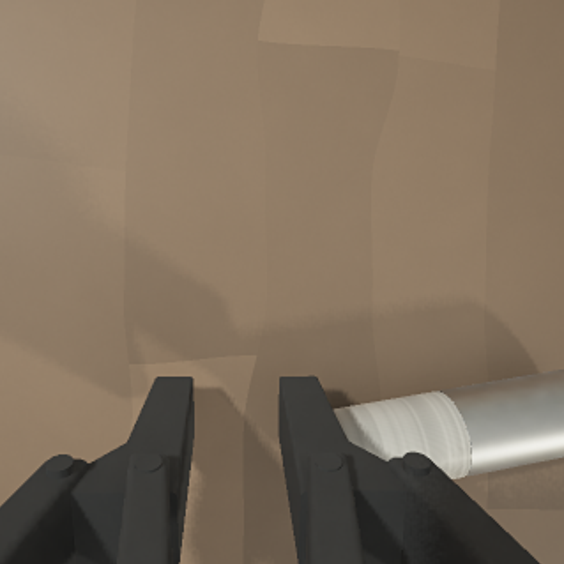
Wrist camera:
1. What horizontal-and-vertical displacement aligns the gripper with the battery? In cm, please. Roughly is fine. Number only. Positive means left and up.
-6, +0
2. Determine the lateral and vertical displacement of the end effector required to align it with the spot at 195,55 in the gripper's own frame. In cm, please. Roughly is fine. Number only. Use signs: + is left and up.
+1, +8
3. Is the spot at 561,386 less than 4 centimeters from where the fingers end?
no
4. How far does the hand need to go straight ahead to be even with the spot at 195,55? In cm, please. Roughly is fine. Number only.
3
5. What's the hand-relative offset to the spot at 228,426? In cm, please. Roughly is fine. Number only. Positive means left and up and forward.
+0, -1, +1
